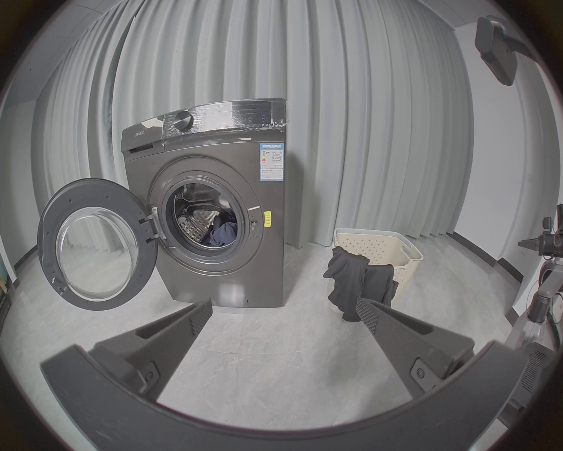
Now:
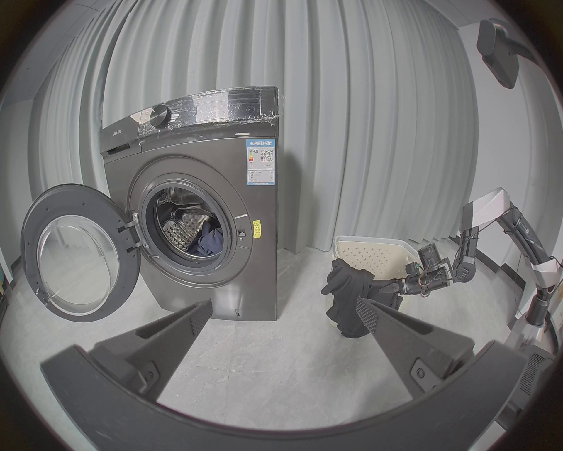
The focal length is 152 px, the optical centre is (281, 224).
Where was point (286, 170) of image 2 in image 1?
[289, 170]
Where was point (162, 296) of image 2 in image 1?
[173, 288]
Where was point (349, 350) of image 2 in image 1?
[350, 334]
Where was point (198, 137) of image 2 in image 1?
[218, 140]
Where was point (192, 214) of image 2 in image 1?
[202, 211]
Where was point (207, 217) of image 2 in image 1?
[217, 212]
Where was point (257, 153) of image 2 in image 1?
[269, 154]
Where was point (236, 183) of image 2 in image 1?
[250, 179]
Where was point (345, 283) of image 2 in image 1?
[344, 267]
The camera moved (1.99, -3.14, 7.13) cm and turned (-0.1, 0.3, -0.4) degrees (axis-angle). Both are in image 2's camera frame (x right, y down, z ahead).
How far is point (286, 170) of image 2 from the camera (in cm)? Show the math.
Same point in image 1: (289, 170)
Lens distortion: small
Corrected for the turn = (289, 170) rotated by (0.1, -0.3, 0.4) degrees = (289, 170)
Shift in x = 289 - 286 = 3 px, too small to triangulate
Depth ~ 91.6 cm
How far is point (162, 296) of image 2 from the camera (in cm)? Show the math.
Same point in image 1: (173, 288)
Lens distortion: too large to triangulate
Depth ~ 54.0 cm
